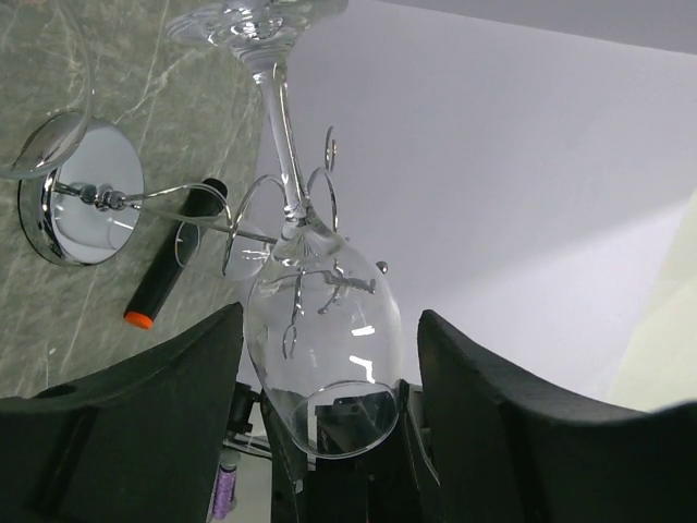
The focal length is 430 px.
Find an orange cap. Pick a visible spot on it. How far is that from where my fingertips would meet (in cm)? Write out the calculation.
Where the fingertips would meet: pixel (330, 315), depth ≈ 14.9 cm
Orange cap: pixel (132, 316), depth ≈ 52.8 cm
Ahead = object depth - fingertip depth = 52.8 - 14.9 = 37.9 cm
Right of the fingertips ≈ -26.2 cm
Down from the fingertips ≈ 4.7 cm
Total distance = √(ahead² + right² + down²) = √(37.9² + (-26.2)² + 4.7²) = 46.3 cm
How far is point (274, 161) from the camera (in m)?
0.91
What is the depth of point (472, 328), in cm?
94.6
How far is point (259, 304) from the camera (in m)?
0.19
